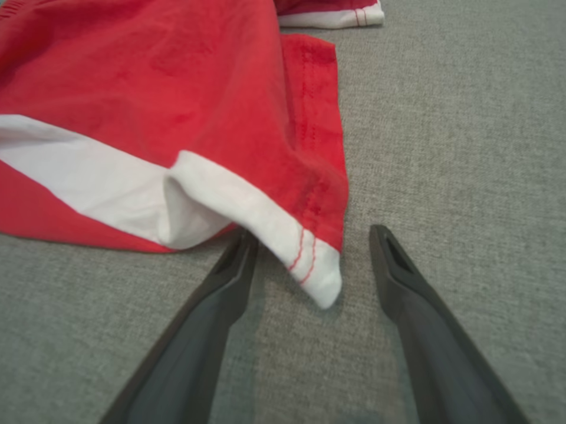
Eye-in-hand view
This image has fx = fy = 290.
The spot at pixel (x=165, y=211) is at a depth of 4.2 inches.
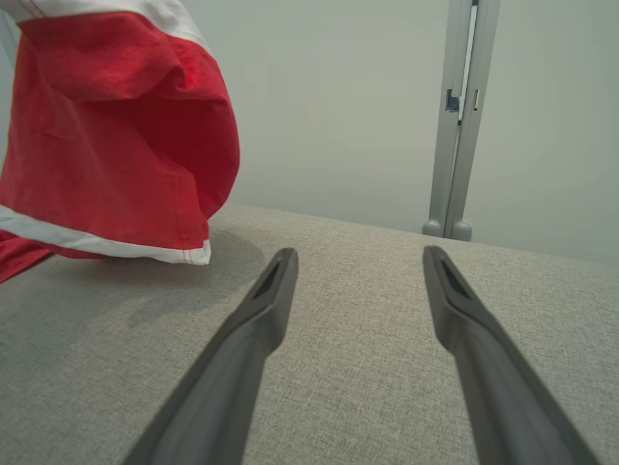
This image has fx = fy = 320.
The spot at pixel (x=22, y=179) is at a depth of 11.1 inches.
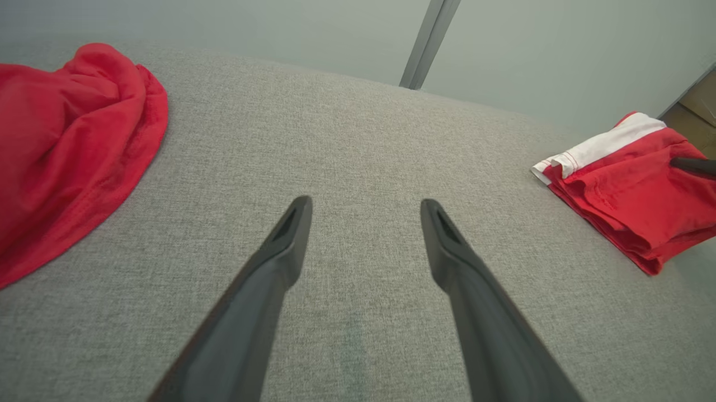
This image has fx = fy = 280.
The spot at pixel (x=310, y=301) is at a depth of 5.8 inches.
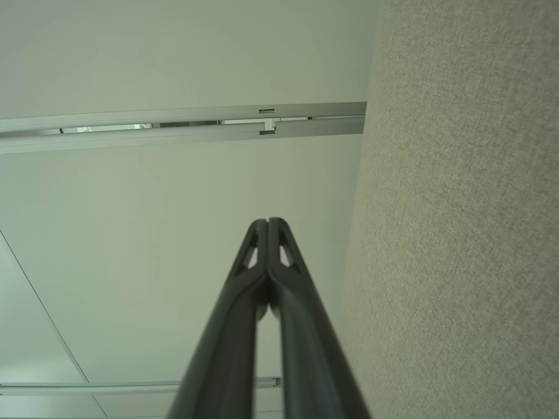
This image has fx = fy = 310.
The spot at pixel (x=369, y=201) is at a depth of 13.5 inches.
